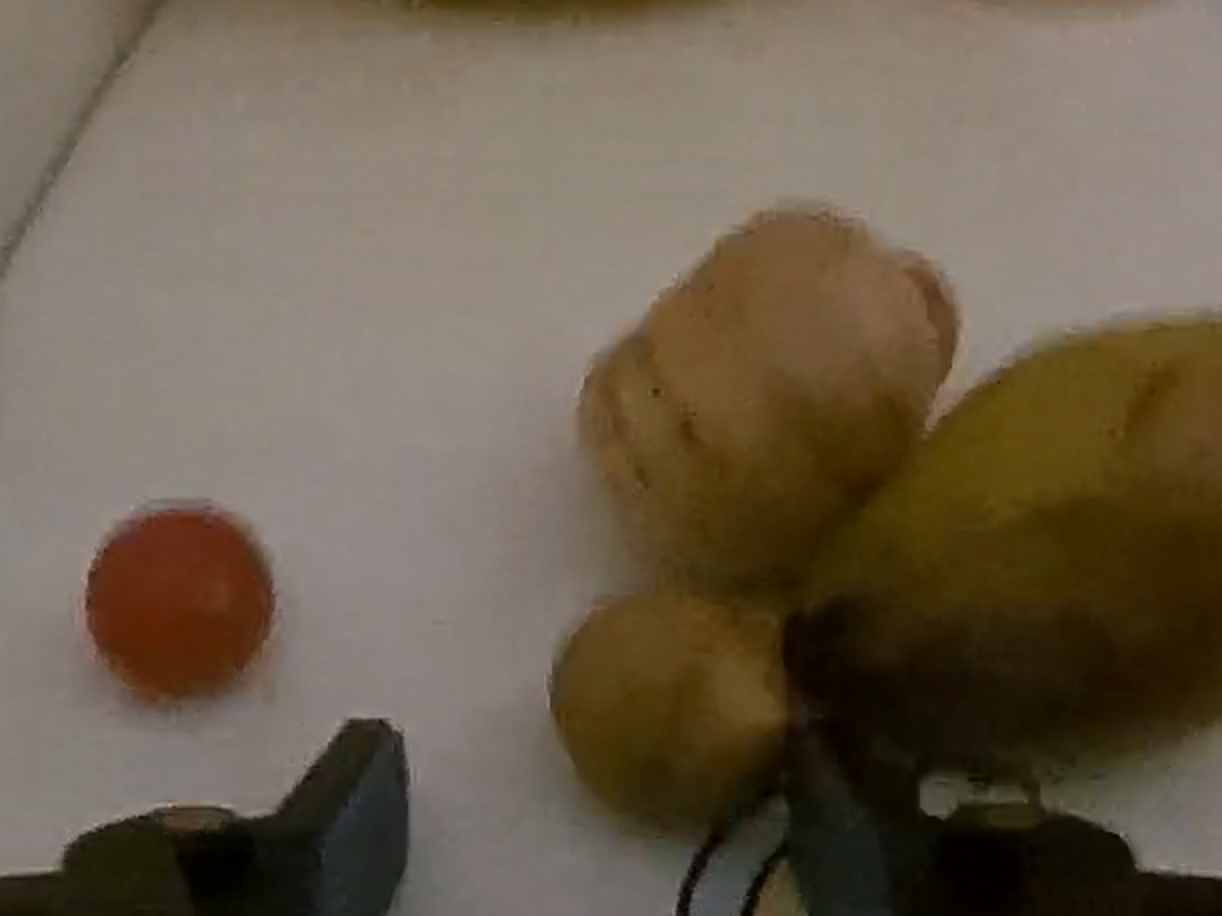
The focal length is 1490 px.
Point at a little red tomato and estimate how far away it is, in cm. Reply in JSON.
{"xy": [177, 603], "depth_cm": 17.5}
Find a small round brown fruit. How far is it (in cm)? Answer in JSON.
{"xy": [677, 711], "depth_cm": 15.9}
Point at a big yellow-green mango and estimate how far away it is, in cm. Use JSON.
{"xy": [1103, 539], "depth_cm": 15.1}
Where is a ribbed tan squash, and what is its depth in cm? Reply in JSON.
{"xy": [763, 387], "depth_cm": 17.6}
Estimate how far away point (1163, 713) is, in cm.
15.5
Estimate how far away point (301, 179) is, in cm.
28.6
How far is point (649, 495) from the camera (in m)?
0.18
